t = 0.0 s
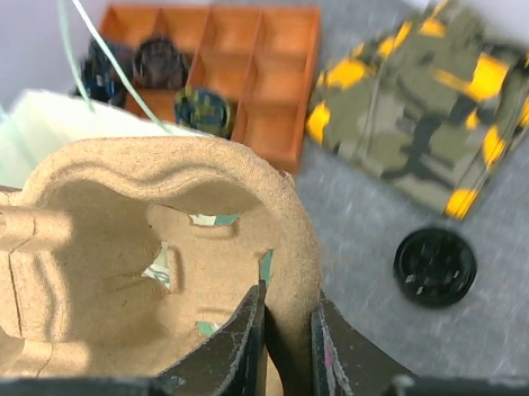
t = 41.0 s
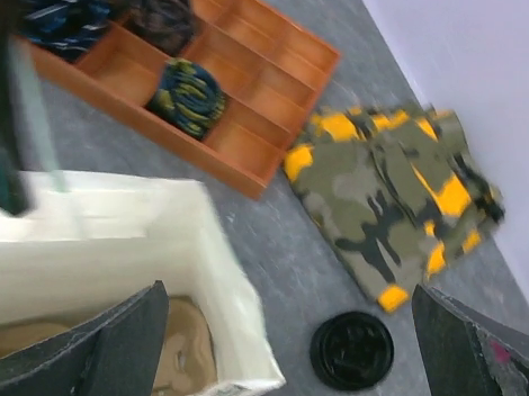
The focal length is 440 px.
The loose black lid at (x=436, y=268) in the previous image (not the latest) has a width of 0.090 m.
